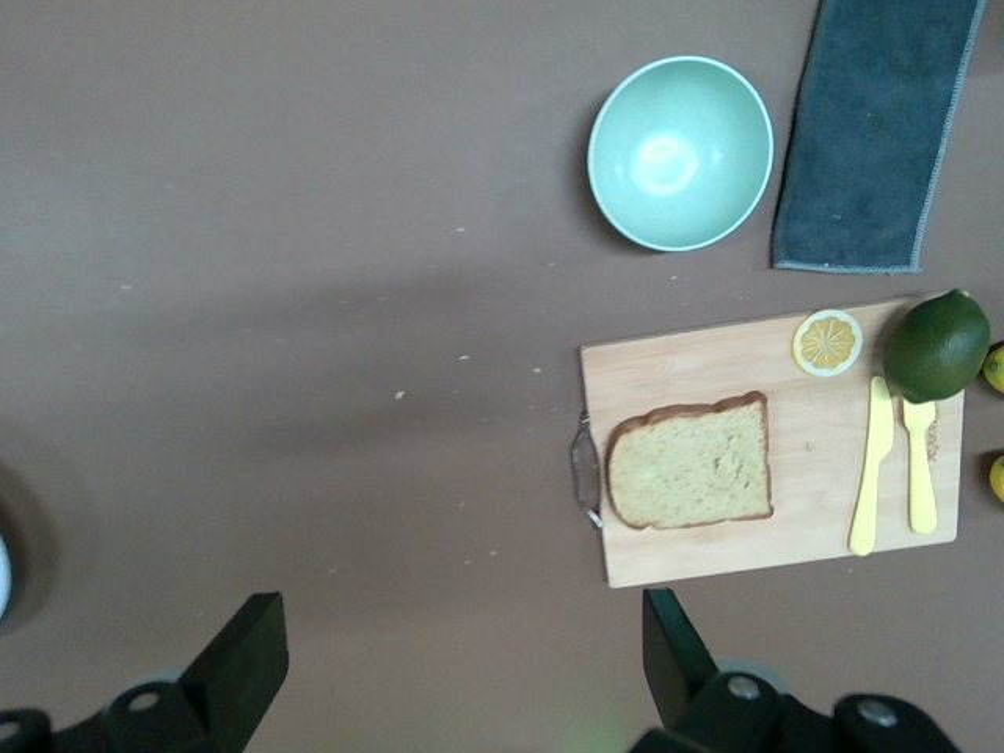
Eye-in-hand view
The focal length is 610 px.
Suppose the image were accidentally flipped top-to-bottom. On which side of centre would the green fruit seen at 935,349 then be, left or right?
Right
Mirror this picture across its horizontal midline: is the green fruit seen at 935,349 now left or right of centre?
Right
